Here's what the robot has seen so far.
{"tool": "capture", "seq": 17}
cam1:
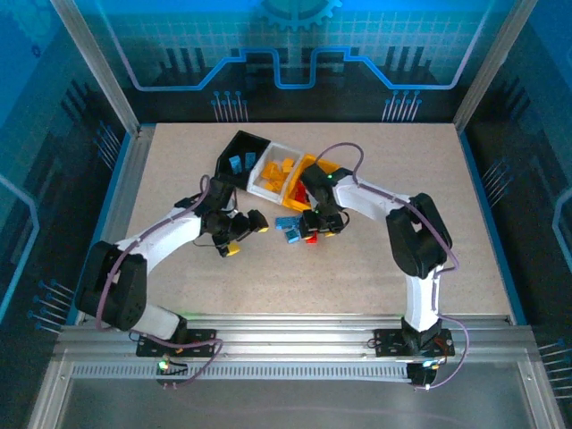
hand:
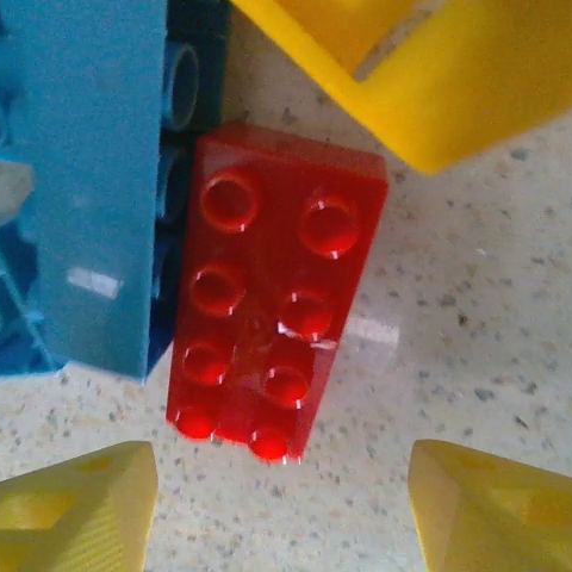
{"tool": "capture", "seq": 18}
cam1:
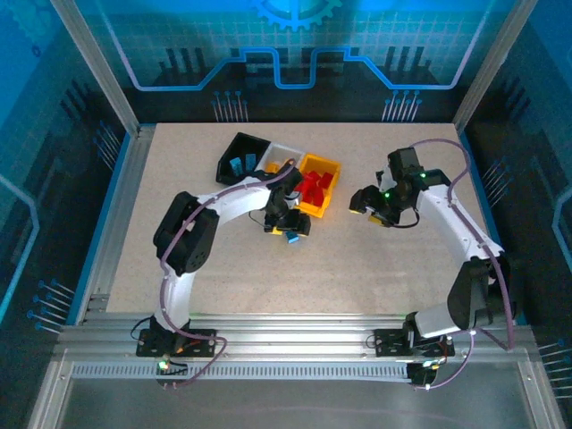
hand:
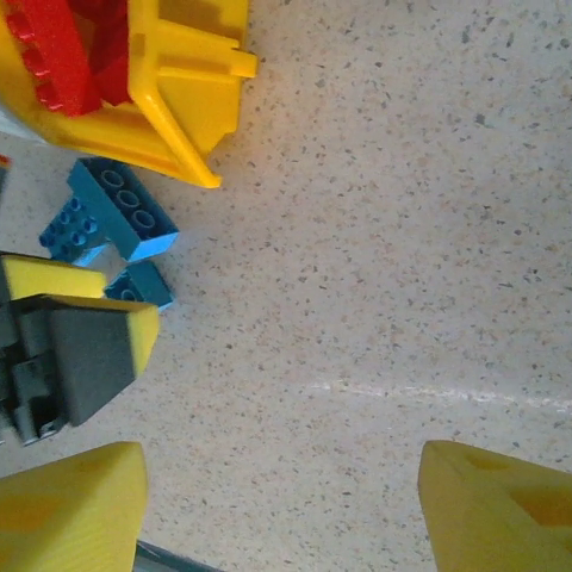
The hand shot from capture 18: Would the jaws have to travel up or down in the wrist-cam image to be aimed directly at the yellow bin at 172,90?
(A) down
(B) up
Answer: B
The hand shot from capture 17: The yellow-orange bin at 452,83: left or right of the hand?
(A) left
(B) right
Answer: B
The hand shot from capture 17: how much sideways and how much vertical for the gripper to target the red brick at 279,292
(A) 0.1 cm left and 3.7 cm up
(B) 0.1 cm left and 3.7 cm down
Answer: A
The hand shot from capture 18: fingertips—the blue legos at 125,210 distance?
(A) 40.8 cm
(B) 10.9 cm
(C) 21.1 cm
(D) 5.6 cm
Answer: C
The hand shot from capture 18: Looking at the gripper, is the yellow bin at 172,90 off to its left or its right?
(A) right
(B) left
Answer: B
